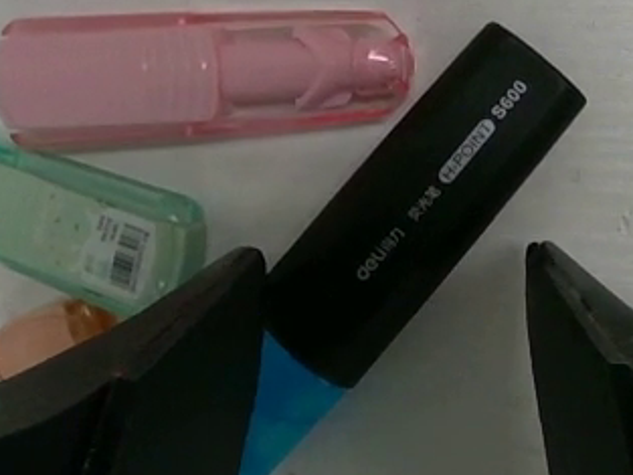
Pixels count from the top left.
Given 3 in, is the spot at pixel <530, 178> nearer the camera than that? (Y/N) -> N
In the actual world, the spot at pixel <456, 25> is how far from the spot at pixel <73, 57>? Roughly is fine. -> 3 in
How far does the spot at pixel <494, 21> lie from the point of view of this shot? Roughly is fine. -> 6 in
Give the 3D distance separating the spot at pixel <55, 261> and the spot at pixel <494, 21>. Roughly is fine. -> 4 in
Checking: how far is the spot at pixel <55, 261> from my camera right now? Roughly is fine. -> 7 in
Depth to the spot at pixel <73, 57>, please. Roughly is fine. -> 6 in
